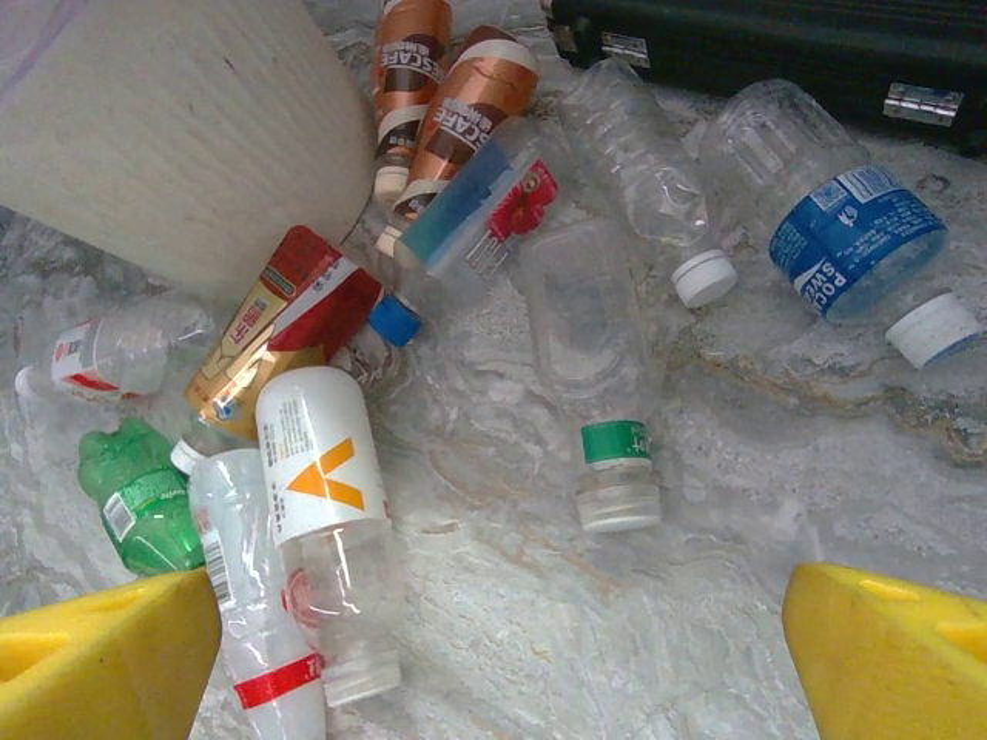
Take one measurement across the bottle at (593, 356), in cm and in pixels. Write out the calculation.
True size ≈ 16.1 cm
Edge pixels: (565, 226), (630, 528)
Apparent size = √((630 - 565)² + (528 - 226)²) = 309 px
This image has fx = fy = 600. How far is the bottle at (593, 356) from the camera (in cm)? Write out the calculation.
Depth = focal length · true size / apparent size = 600 · 16.1 / 309 = 31.3 cm
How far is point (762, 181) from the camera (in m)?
0.30
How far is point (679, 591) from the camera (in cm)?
30.3
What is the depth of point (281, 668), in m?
0.33
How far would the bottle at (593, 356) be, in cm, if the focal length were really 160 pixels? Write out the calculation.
Depth = focal length · true size / apparent size = 160 · 16.1 / 309 = 8.3 cm
